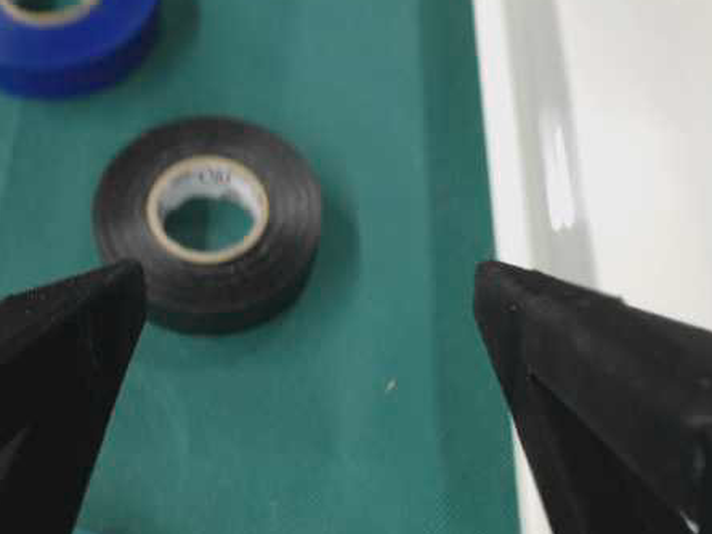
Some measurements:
What's the distance from my viewpoint to the spot at pixel x=34, y=119? [cm]
About 34.8 cm
Which of the two, the spot at pixel x=467, y=319 or the spot at pixel x=92, y=305, is further from the camera?
The spot at pixel x=467, y=319
If I'm looking through this camera, how far away is the spot at pixel x=109, y=529? [cm]
About 28.5 cm
the spot at pixel x=149, y=47 further from lens than the spot at pixel x=69, y=521
Yes
How far is the spot at pixel x=109, y=529 located from the spot at pixel x=149, y=47? [cm]
About 16.9 cm
How far away does the spot at pixel x=438, y=143 sit from the point where this was shot? [cm]
About 35.7 cm
What's the 3D distance the spot at pixel x=34, y=119 to the spot at pixel x=92, y=305? [cm]
About 23.6 cm
